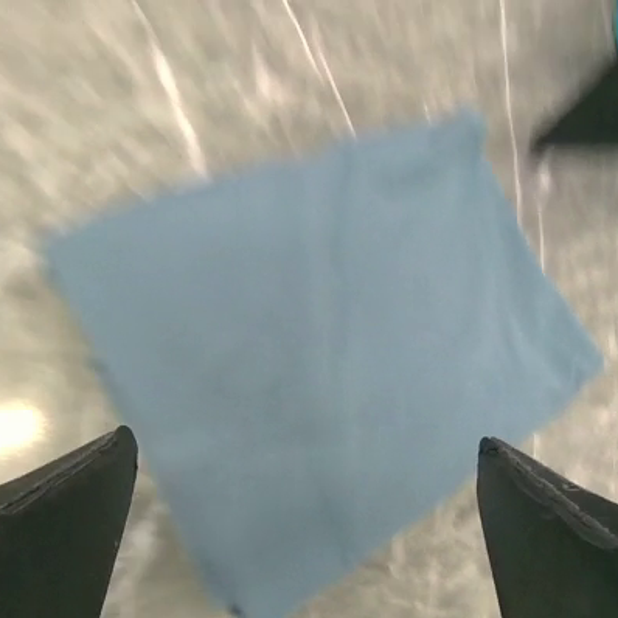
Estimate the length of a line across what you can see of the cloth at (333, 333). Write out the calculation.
Actual size ≈ 23.8 cm
Edges: (251, 169), (424, 515)
Size in the image = √((424 − 251)² + (515 − 169)²) = 387 px
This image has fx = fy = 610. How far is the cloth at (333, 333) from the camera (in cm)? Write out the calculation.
Depth = focal length × actual size ÷ size in the image = 610 × 23.8 ÷ 387 = 37.5 cm
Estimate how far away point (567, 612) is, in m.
0.09
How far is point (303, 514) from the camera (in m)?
0.35
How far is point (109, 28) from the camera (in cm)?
34.7
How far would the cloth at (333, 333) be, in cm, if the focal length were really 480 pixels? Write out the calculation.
Depth = focal length × actual size ÷ size in the image = 480 × 23.8 ÷ 387 = 29.5 cm
